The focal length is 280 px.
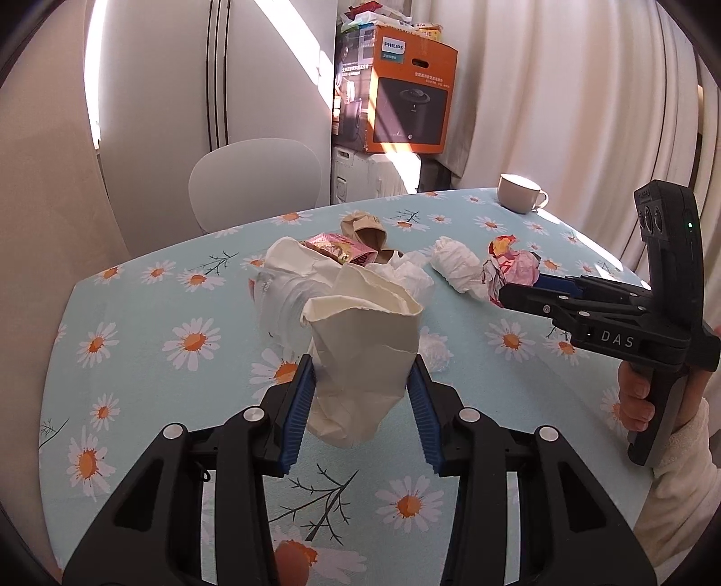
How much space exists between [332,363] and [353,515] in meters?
0.10

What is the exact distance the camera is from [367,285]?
127 millimetres

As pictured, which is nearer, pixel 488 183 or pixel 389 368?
pixel 389 368

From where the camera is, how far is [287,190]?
76.6 centimetres

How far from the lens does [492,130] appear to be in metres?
0.92

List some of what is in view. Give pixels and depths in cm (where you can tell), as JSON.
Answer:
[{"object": "pale sleeve", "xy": [676, 455]}, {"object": "wrapper", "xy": [512, 266], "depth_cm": 18.1}, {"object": "crumpled cream paper cup", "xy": [362, 355], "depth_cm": 11.0}]

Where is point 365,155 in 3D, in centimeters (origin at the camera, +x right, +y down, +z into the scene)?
(2.3, -53.7, 98.8)

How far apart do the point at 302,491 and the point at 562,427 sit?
208 millimetres

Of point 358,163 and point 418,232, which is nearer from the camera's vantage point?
point 418,232

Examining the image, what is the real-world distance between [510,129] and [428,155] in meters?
0.44

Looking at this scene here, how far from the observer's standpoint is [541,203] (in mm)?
538

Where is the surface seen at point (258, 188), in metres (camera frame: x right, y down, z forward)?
(-0.289, -0.300, 0.717)

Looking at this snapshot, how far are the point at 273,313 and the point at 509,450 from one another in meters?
0.18

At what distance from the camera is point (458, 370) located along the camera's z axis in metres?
0.22

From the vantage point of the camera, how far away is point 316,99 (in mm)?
952

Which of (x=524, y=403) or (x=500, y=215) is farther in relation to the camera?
(x=500, y=215)

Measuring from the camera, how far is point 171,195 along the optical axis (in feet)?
2.83

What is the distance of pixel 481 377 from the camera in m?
0.21
